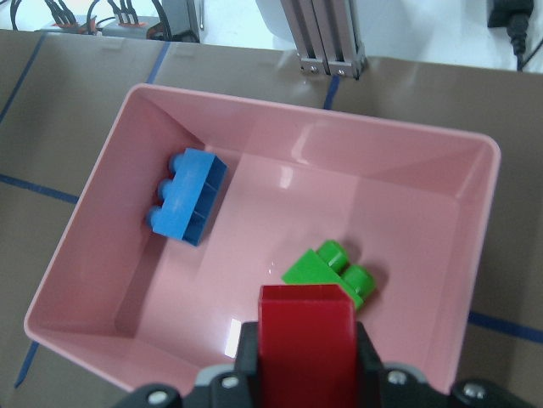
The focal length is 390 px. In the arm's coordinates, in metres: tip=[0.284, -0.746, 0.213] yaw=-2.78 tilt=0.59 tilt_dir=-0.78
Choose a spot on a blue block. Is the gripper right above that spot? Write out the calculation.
Blue block: at (189, 195)
Going straight down, the gripper lands at: (354, 362)
Error right in the picture ~ -0.145 m
Error up in the picture ~ 0.160 m
Picture right, in the arm's axes = (cos(yaw), sin(yaw)) = (cos(-2.78), sin(-2.78)) = (-0.935, -0.354)
Picture up, in the arm's axes = (-sin(yaw), cos(yaw)) = (0.354, -0.935)
Move = error right * picture right + error up * picture up = -0.145 * (-0.935, -0.354) + 0.160 * (0.354, -0.935) = (0.192, -0.098) m
Target = tip + move = (0.284, -0.746) + (0.192, -0.098) = (0.476, -0.844) m
Distance to move = sqrt(0.192**2 + (-0.098)**2) = 0.216 m
Lined up (within 0.02 m)? 0.216 >= 0.02, so no
